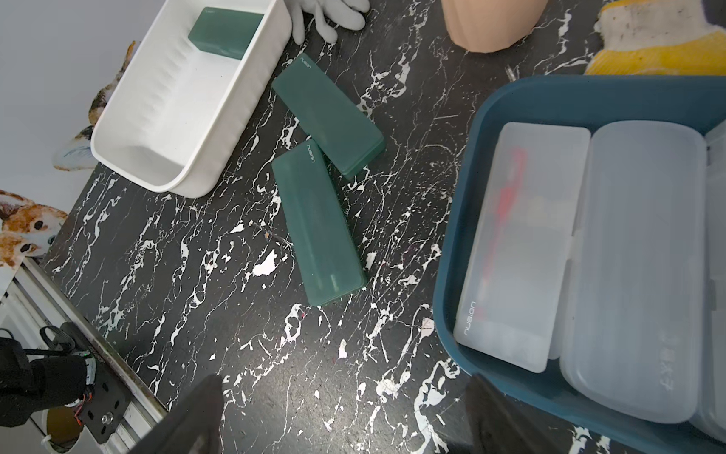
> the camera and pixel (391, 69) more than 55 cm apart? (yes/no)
No
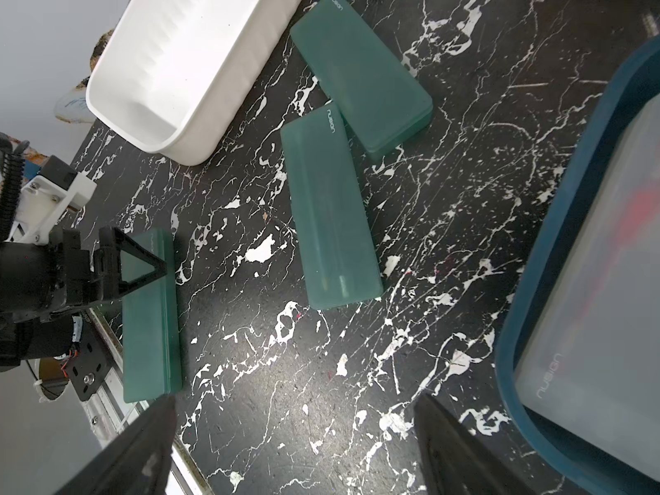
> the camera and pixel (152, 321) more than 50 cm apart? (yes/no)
No
